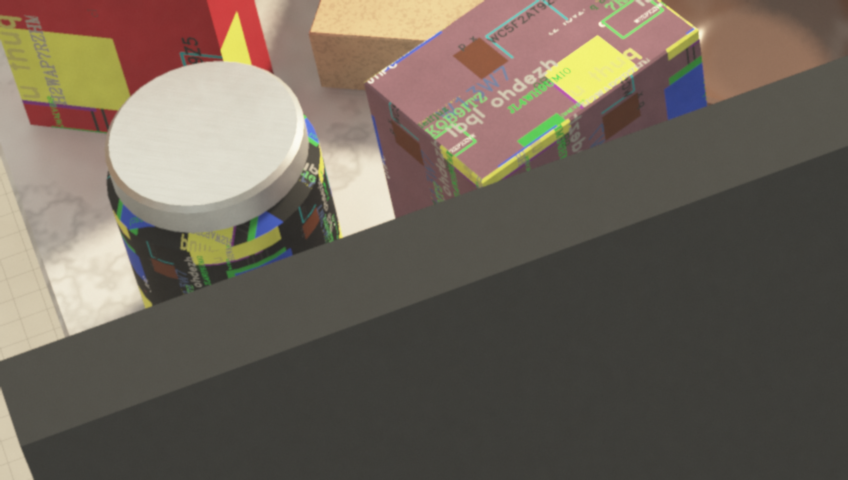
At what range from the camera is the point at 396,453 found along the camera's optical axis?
593mm

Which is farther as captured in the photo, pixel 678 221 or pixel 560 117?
pixel 560 117

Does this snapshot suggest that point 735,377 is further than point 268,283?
Yes

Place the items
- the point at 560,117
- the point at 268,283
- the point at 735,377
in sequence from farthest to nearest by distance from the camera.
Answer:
the point at 560,117
the point at 735,377
the point at 268,283

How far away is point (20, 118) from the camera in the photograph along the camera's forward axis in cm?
137.2

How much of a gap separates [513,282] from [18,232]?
2.024 metres

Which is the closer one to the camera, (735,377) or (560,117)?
(735,377)

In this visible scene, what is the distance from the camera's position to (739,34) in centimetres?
133.6

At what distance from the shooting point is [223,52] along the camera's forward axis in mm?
1298

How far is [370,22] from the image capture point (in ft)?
4.361

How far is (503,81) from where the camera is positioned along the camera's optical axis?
1109 millimetres

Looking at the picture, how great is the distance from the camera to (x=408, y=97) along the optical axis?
1.110m

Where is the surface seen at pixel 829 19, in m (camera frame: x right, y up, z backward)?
(0.168, 0.091, -1.333)

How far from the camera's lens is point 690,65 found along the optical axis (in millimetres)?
1121

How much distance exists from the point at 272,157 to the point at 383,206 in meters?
0.137

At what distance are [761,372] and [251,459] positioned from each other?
0.333ft

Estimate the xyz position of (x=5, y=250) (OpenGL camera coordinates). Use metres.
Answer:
(-0.331, -0.008, -2.555)

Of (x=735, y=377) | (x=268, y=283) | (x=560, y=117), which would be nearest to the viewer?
(x=268, y=283)

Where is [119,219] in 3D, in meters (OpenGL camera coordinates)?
(-0.113, 0.008, -1.199)

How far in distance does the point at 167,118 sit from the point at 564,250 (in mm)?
646

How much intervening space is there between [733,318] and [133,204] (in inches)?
23.98

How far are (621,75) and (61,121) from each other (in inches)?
13.33

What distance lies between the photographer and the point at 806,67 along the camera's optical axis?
1.319m
